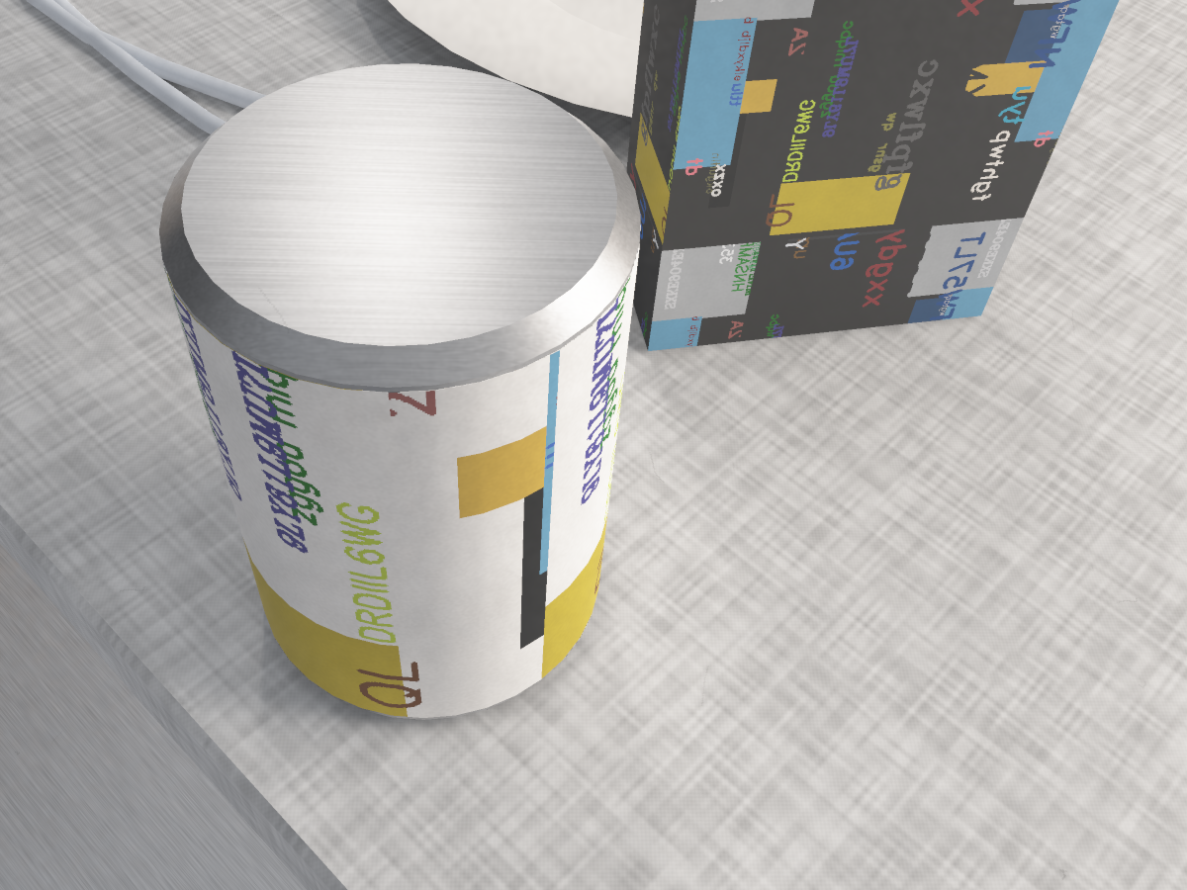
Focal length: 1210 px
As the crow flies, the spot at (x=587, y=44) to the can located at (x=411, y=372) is 252mm.
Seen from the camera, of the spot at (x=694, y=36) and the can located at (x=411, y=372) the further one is the spot at (x=694, y=36).
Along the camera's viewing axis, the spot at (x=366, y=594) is 210mm out.
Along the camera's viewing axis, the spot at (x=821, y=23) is 249mm out.
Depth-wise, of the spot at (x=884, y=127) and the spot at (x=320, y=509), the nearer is the spot at (x=320, y=509).
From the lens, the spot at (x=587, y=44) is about 388mm away.
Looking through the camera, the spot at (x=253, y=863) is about 1053mm away.
